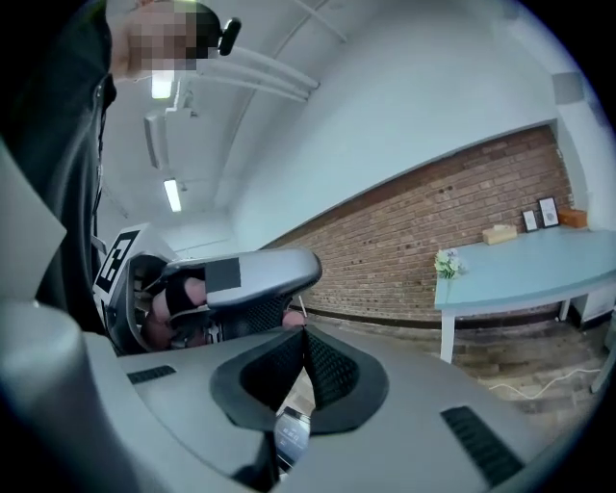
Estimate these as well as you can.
Is it more than 6.7 feet from the camera to the brick wall at 403,232? no
which one is more distant the surface at 377,252 or the surface at 402,225 Depth comparison of the surface at 377,252 and the surface at 402,225: the farther is the surface at 377,252.
Does the surface at 308,161 fall at a range of less than 4 feet from the camera? no
I'd like the distance from the camera to the surface at 200,212. The surface at 200,212 sits 11.9 feet from the camera.
I'm trying to tell which is farther from the camera, the surface at 334,286 or the surface at 346,168. Of the surface at 334,286 and the surface at 346,168, the more distant from the viewpoint is the surface at 334,286.
depth of the surface at 310,303 Relative to the camera, the surface at 310,303 sits at a depth of 7.9 feet.
